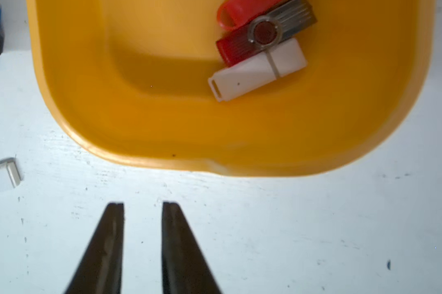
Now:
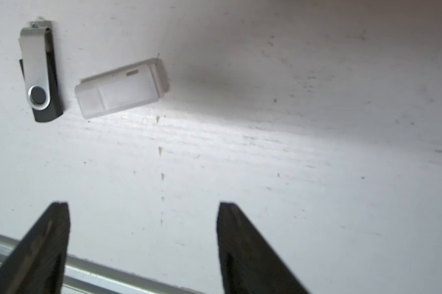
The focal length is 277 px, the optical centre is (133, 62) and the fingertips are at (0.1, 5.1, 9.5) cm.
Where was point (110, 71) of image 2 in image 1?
out of view
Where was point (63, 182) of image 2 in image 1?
out of view
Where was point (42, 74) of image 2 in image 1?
out of view
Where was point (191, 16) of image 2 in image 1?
[32, 132]
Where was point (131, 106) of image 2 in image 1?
out of view
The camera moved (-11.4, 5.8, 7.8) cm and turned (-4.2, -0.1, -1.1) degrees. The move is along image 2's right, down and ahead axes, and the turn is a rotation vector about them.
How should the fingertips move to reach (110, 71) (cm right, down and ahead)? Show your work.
Match in image 1: out of view, so can't triangulate
Depth by eye ~ 16.7 cm
Right of the camera = (x - centre x) * depth / focal length = (110 - 133) * 16.7 / 277 = -1.4 cm
Down from the camera = (y - centre y) * depth / focal length = (71 - 62) * 16.7 / 277 = 0.5 cm
Offset = (right, down, depth) - fingertips = (-1.4, 0.5, 16.7) - (0.1, 5.1, 9.5) = (-1.5, -4.6, 7.2) cm
Between the fingers? no
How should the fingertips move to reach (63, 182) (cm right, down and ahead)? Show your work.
Match in image 1: out of view, so can't triangulate
Depth by eye ~ 18.9 cm
Right of the camera ~ -4.8 cm
Down from the camera ~ 7.7 cm
Offset = (right, down, depth) - fingertips = (-4.8, 7.7, 18.9) - (0.1, 5.1, 9.5) = (-4.9, 2.6, 9.4) cm
Between the fingers? no
